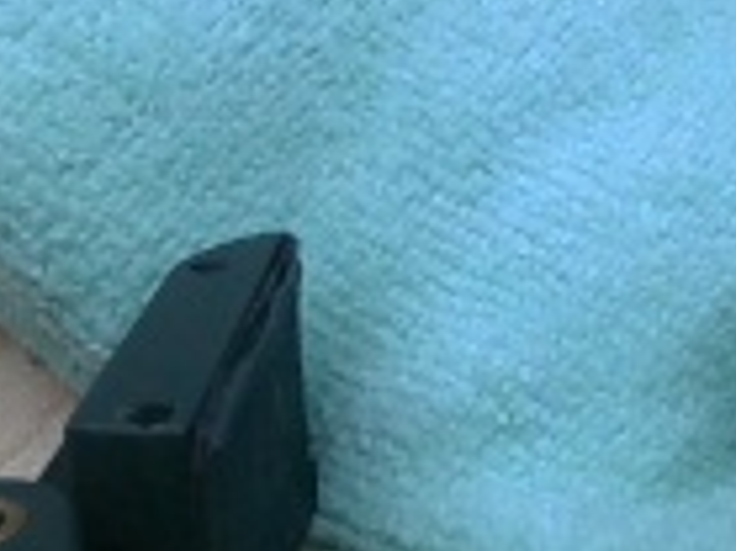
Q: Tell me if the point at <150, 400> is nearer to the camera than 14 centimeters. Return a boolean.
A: True
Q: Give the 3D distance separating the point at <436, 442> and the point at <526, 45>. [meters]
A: Straight line: 0.041 meters.
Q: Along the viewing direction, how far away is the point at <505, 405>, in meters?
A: It's about 0.093 meters away.
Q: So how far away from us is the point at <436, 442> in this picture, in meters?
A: The camera is 0.093 meters from the point at <436, 442>.
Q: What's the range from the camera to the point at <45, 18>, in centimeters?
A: Its depth is about 10.1 centimeters.
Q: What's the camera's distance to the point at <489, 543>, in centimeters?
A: Maybe 8.7 centimeters.
